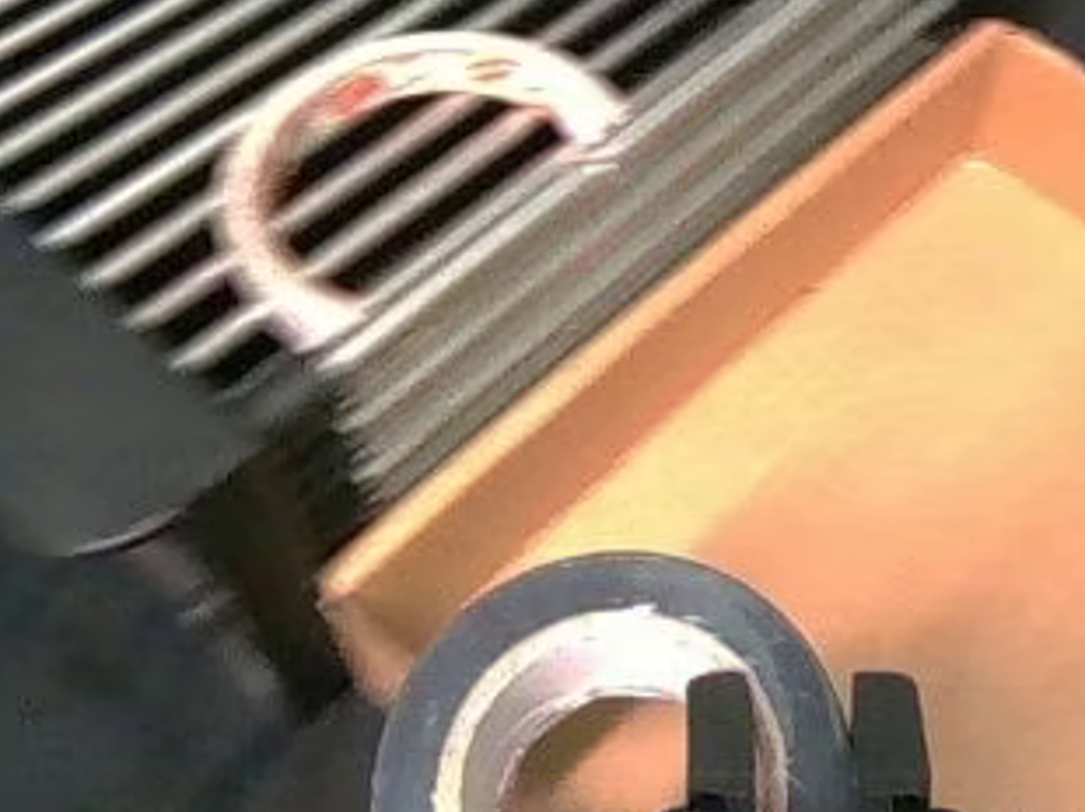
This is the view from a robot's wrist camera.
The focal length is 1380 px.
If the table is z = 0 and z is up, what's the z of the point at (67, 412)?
approximately 3 inches
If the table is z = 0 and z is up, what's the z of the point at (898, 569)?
approximately 0 inches
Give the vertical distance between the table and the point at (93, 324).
approximately 3 inches
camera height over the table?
approximately 10 inches
